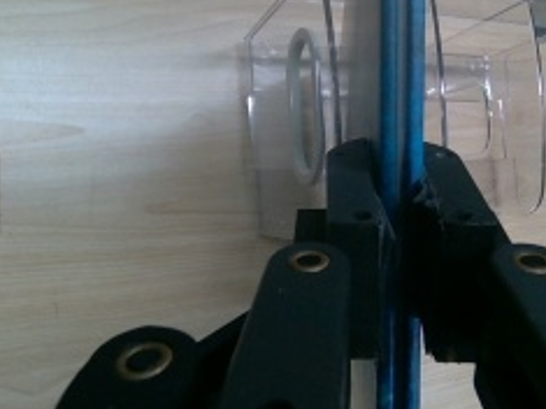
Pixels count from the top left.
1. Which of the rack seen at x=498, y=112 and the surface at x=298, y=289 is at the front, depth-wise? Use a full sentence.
Comparing the rack seen at x=498, y=112 and the surface at x=298, y=289, the smaller distance from the camera belongs to the surface at x=298, y=289.
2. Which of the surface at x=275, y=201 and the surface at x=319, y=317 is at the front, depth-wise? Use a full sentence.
Comparing the surface at x=275, y=201 and the surface at x=319, y=317, the smaller distance from the camera belongs to the surface at x=319, y=317.
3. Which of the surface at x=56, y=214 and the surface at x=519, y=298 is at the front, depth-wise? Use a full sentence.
Comparing the surface at x=56, y=214 and the surface at x=519, y=298, the smaller distance from the camera belongs to the surface at x=519, y=298.
